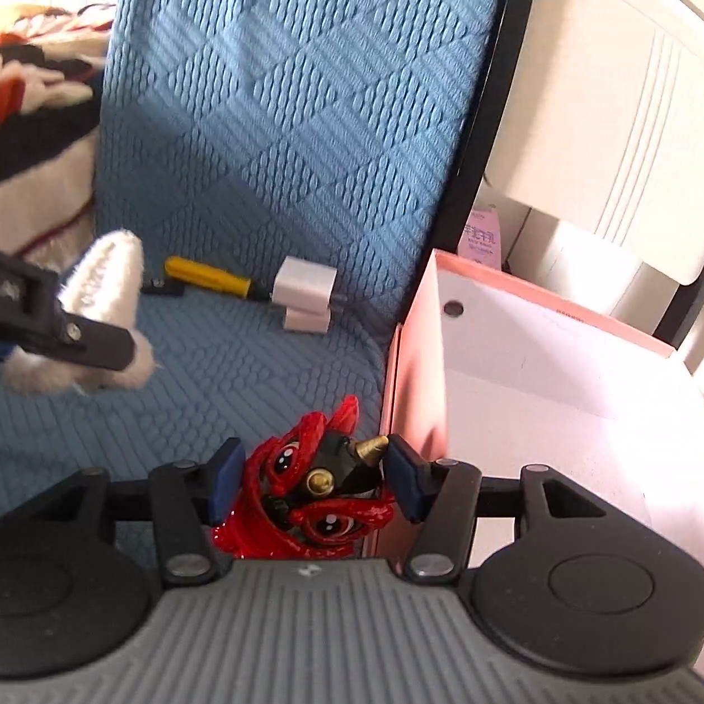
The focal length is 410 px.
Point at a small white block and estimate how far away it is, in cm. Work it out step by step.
Pixel: (303, 286)
Endpoints: (275, 280), (331, 294)
Size in the image = sqrt((331 - 275)^2 + (294 - 280)^2) = 58 px
Actual size ≈ 5.4 cm
Distance from the camera = focal length * actual size / size in the image = 410 * 5.4 / 58 = 38.2 cm
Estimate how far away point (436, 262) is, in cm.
34.7
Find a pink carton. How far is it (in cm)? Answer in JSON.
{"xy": [479, 241], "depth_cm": 117.0}
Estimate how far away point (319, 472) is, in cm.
12.8
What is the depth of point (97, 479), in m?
0.08
